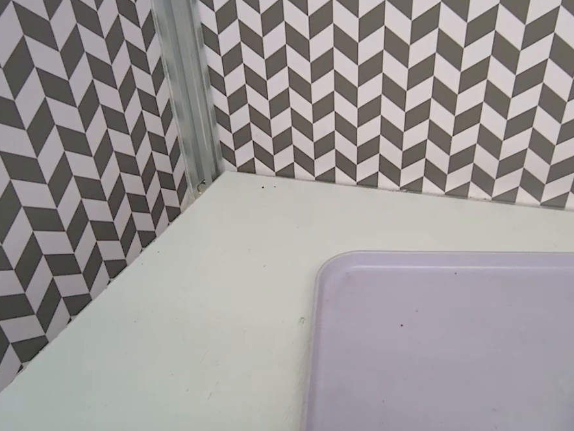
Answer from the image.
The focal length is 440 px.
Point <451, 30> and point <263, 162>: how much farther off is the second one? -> 13.2cm
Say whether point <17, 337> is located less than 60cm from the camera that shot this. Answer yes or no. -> Yes
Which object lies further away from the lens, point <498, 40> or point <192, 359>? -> Point <498, 40>
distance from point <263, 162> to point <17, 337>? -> 31.1cm
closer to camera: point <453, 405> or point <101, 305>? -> Point <453, 405>
